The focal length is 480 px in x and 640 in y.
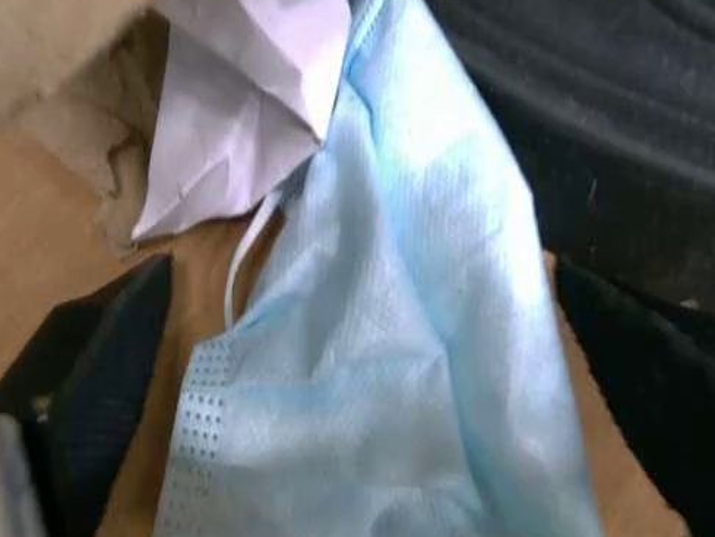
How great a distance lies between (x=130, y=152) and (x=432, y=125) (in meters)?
0.090

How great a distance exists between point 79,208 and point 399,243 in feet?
0.337

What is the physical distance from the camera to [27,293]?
13.0 cm

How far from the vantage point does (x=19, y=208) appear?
13.9 centimetres

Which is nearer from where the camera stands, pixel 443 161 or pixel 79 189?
pixel 443 161

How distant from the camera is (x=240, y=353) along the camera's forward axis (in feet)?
0.364

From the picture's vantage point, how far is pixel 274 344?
4.37 inches

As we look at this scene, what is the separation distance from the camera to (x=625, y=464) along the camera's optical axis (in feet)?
0.413

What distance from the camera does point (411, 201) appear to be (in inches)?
4.36

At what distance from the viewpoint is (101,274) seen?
134 mm

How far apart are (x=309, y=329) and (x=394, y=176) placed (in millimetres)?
34

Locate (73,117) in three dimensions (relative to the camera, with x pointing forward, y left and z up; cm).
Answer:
(13.9, 8.9, 3.6)

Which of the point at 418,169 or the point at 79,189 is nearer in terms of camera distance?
the point at 418,169

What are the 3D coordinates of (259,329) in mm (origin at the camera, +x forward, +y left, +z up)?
(111, 24, -11)

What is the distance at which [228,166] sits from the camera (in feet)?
0.382

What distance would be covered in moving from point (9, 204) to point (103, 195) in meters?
0.033
